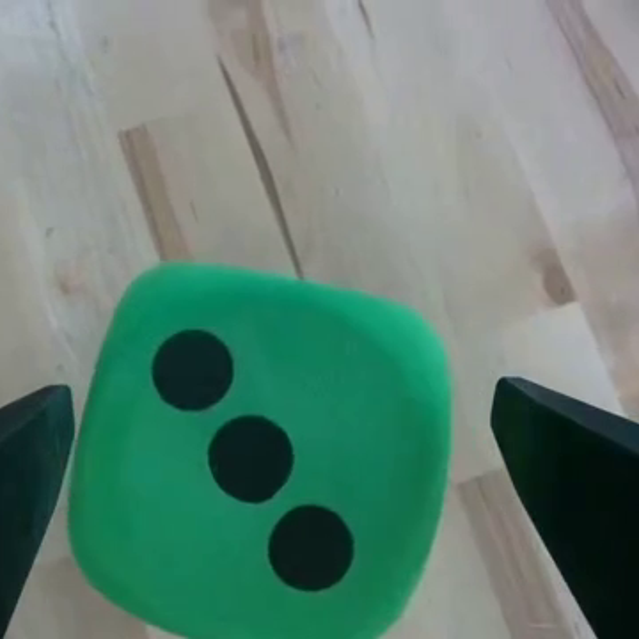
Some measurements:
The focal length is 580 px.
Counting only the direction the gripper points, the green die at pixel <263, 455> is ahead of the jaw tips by 0.5 cm.
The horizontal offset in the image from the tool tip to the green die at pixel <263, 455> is 0.6 cm to the left.
